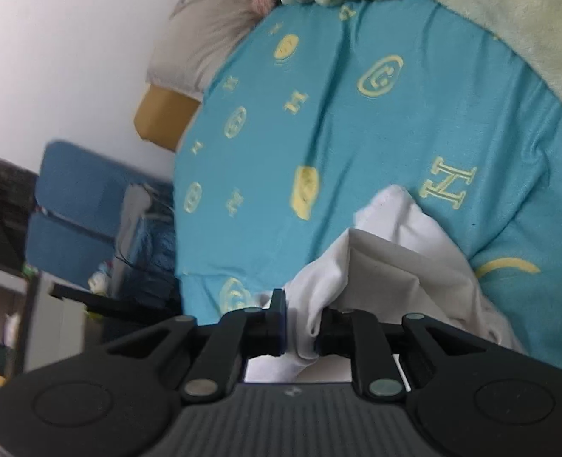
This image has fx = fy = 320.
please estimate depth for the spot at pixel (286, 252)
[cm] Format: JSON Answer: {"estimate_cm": 37.4}
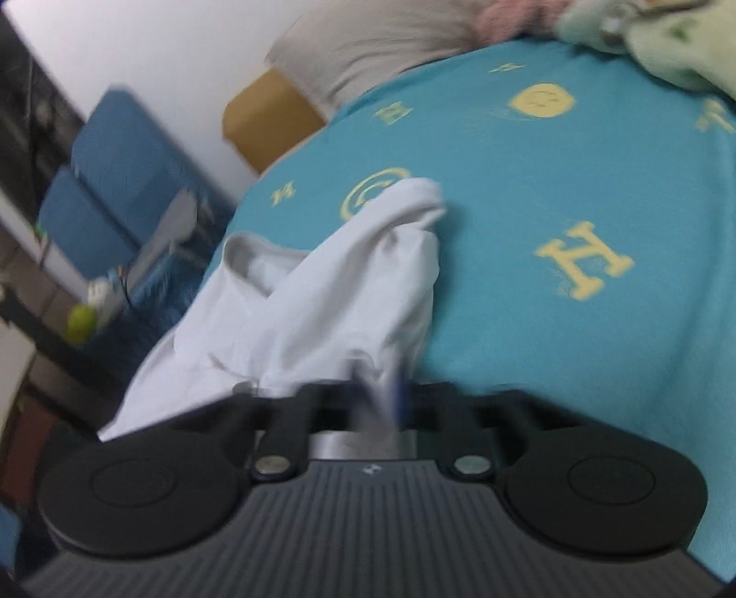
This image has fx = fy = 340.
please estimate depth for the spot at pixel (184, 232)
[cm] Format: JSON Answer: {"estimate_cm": 72.7}
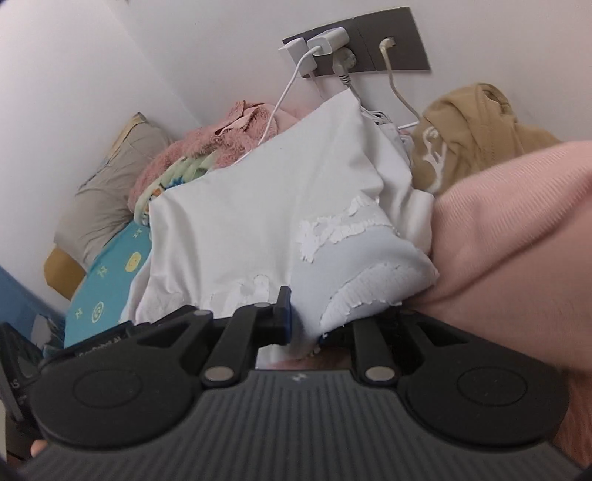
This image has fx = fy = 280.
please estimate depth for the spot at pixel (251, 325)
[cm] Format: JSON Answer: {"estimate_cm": 8.1}
